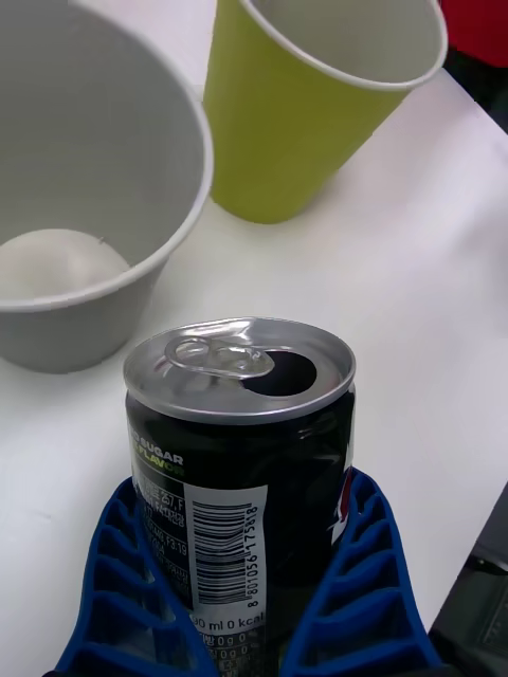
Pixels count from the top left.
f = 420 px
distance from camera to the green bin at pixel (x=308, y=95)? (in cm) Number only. 32.2
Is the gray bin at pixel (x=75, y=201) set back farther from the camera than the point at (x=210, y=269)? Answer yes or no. no
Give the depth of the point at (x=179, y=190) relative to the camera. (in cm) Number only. 28.5
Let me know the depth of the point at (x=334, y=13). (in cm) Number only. 42.5
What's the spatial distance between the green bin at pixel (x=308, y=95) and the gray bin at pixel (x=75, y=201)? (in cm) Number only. 23.8
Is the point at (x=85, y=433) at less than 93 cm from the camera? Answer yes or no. yes
